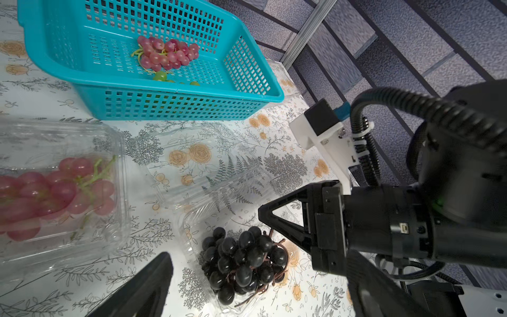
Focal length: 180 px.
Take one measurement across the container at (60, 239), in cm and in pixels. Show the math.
Real size ~ 16.7 cm
Edges: (65, 122), (65, 266)
Size in the image = 266 - 122 = 144 px
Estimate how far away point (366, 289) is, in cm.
7.1
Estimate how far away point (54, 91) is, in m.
0.25
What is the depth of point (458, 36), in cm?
43.5
